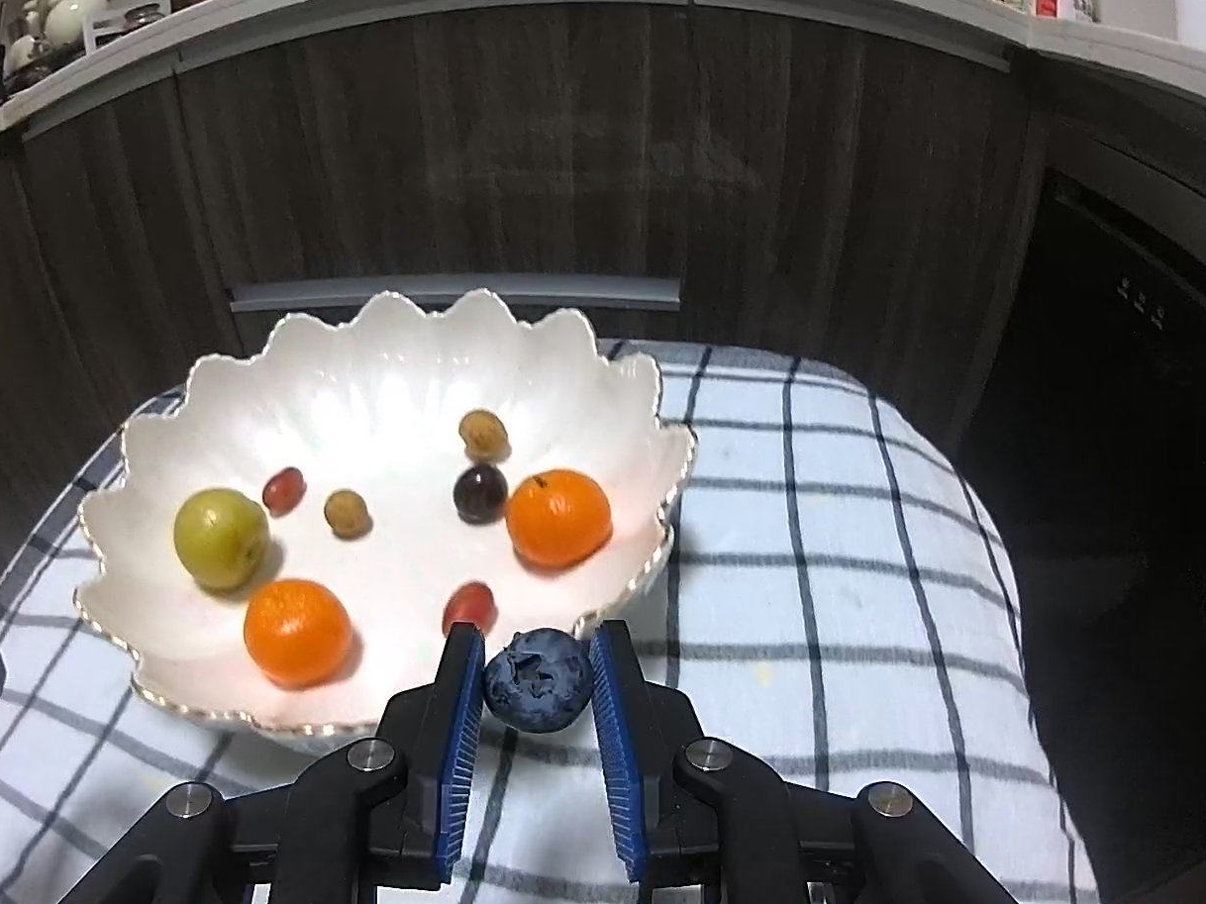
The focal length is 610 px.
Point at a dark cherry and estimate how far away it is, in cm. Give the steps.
Pixel: (480, 487)
Edge pixels: (480, 463), (480, 524)
Size in pixels = 524 - 463 = 61 px
True size: about 2.9 cm
Depth = focal length * true size / size in pixels = 610 * 2.9 / 61 = 29.0 cm
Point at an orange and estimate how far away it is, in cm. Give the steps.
Pixel: (557, 514)
Edge pixels: (507, 531), (609, 505)
Size in pixels = sqrt((609 - 507)^2 + (531 - 505)^2) = 105 px
True size: about 4.6 cm
Depth = focal length * true size / size in pixels = 610 * 4.6 / 105 = 26.7 cm
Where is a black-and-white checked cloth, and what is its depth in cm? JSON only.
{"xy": [833, 608], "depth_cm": 25.2}
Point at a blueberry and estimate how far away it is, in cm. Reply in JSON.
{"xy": [541, 680], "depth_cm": 10.8}
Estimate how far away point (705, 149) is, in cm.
53.6
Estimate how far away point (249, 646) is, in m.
0.22
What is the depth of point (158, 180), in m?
0.62
